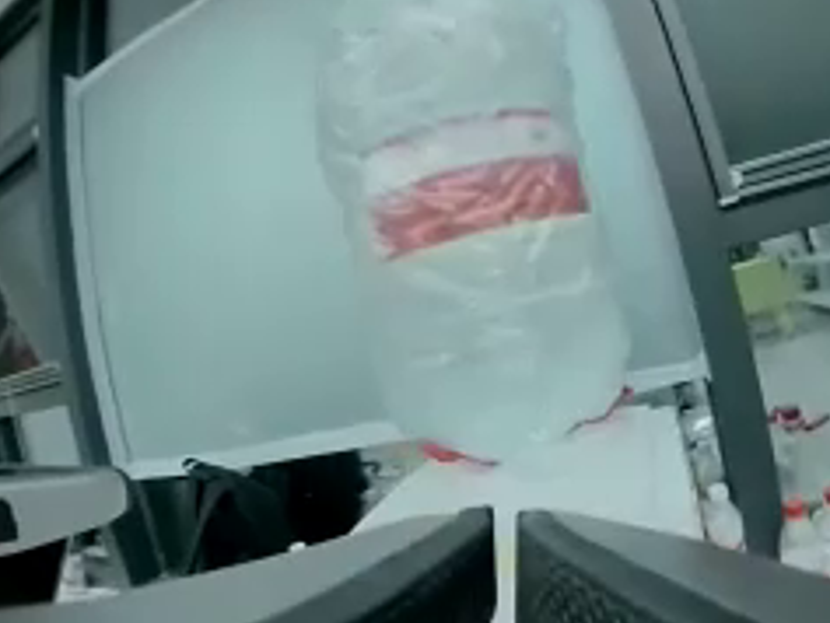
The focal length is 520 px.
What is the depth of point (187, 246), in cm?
127.1
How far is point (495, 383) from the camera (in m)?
0.46
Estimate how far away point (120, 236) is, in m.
1.33
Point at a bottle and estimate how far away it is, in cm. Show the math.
Location: (443, 96)
Opposite edges: (353, 233), (582, 185)
Size in the image = √((582 − 353)² + (233 − 185)²) = 234 px
True size ≈ 21.6 cm
Distance from the camera = focal length × true size / size in the image = 520 × 21.6 / 234 = 48.0 cm
